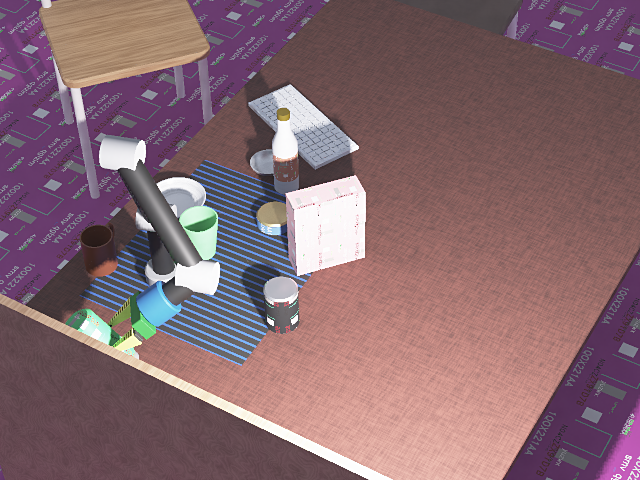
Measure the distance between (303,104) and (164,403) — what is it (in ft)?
3.72

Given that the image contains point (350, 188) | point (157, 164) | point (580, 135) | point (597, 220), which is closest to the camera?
point (350, 188)

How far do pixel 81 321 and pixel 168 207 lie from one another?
284mm

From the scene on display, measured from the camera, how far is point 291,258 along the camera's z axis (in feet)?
9.86

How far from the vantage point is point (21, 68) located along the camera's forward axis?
15.061ft

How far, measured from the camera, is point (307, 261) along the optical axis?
2975 mm

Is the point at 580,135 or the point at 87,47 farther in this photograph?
the point at 87,47

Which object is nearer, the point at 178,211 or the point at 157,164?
the point at 178,211

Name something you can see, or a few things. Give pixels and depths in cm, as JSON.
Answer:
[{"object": "box", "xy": [326, 225], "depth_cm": 291.7}, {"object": "cup", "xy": [201, 229], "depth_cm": 305.2}]

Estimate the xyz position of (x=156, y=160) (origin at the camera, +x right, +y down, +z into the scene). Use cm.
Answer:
(-52.0, -25.3, 424.1)

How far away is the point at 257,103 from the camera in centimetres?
340.5

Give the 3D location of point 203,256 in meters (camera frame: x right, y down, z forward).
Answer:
(-0.264, 0.037, 3.023)

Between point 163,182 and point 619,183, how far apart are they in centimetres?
109.2

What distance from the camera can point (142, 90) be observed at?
4493 mm

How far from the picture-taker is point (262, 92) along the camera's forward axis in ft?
11.36

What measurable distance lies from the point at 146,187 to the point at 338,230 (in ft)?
1.74

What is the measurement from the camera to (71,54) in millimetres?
3883

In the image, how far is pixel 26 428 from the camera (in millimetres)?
2910
